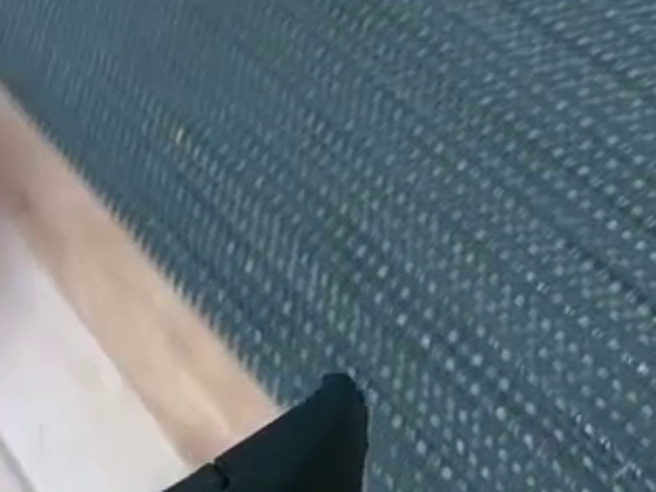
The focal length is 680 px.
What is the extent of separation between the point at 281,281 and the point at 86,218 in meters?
0.085

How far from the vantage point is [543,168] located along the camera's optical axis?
0.680ft

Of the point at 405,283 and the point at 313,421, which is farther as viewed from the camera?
the point at 405,283

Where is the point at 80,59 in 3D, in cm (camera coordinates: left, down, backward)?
(9.7, -7.4, -30.3)

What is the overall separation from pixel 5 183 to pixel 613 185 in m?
0.229

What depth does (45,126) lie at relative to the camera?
0.296 metres

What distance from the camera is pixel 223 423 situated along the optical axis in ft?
0.716

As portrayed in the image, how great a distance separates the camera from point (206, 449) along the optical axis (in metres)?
0.217

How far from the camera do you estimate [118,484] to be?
0.225 meters

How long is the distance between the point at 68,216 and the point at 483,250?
0.157 meters

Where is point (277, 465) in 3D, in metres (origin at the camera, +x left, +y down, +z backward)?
(0.005, 0.024, -0.075)

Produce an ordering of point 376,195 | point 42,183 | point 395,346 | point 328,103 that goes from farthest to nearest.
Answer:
point 42,183, point 328,103, point 376,195, point 395,346

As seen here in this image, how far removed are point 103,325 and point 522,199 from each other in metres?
0.148

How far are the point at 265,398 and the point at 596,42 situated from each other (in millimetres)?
157

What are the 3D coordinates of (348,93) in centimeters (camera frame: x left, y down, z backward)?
(-0.9, -5.4, -24.6)

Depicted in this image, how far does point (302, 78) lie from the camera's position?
10.10 inches

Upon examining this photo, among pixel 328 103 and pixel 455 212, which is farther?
pixel 328 103

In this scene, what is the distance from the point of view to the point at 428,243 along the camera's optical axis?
213mm

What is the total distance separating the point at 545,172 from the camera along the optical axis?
20.6 cm

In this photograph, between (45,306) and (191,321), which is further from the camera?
(45,306)

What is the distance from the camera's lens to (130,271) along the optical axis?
0.253 m

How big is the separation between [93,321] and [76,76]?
0.350ft

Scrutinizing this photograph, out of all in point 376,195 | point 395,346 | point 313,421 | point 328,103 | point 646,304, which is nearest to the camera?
point 313,421
